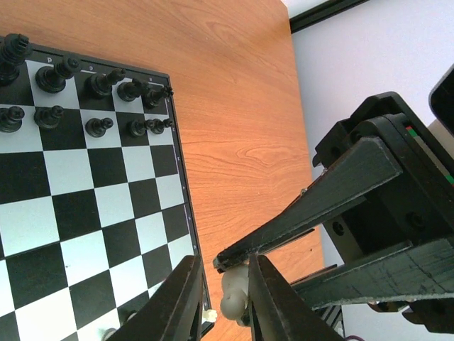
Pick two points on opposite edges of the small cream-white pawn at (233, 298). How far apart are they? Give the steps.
Physical size ≈ 1.8 cm
Opposite edges: (233, 320), (235, 267)
Apparent size = √((235 - 233)² + (320 - 267)²) = 53 px
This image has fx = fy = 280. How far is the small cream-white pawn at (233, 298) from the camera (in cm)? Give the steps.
Depth = focal length · physical size / apparent size = 280 · 1.8 / 53 = 9.5 cm
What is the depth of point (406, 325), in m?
0.64
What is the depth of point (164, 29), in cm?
32.9
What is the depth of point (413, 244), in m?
0.11
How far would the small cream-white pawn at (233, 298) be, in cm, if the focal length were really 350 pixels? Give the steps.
Depth = focal length · physical size / apparent size = 350 · 1.8 / 53 = 11.9 cm
